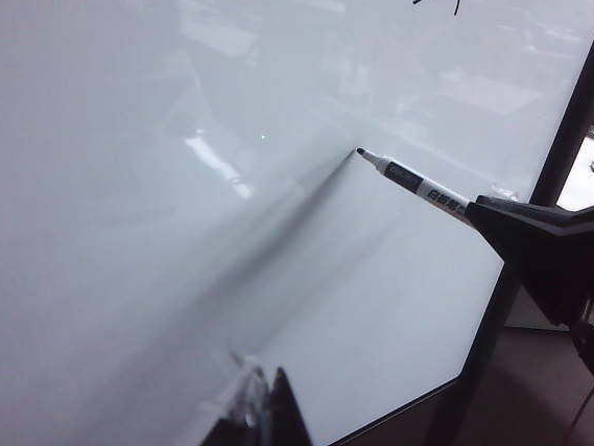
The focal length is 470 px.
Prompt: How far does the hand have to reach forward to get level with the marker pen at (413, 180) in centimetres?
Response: 23.6 centimetres

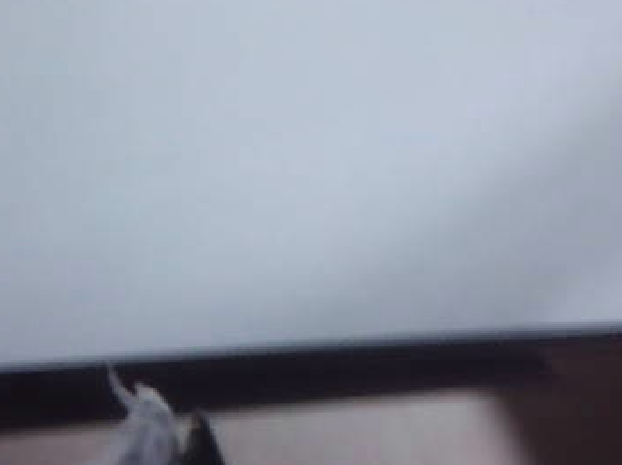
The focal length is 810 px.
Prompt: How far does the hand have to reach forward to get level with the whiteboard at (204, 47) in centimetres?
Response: 24.8 centimetres

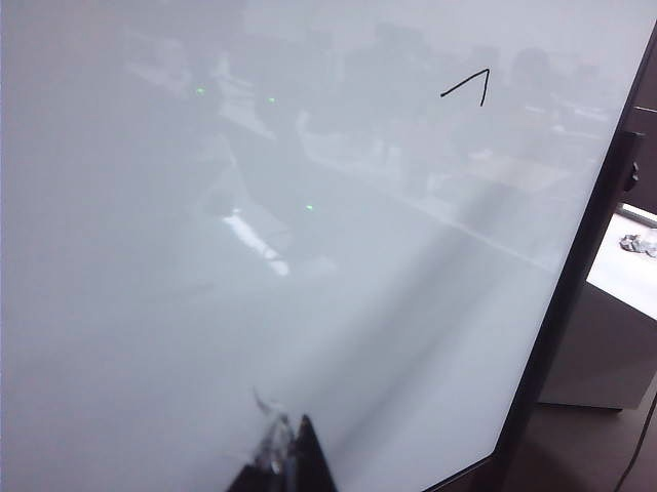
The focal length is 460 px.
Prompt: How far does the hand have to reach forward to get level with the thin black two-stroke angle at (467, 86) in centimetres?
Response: 31.9 centimetres

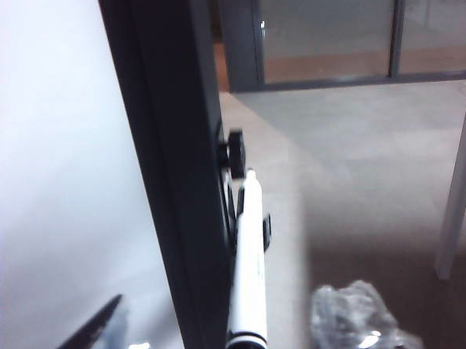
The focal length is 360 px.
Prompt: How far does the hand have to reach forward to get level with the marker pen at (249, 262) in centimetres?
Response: 4.4 centimetres

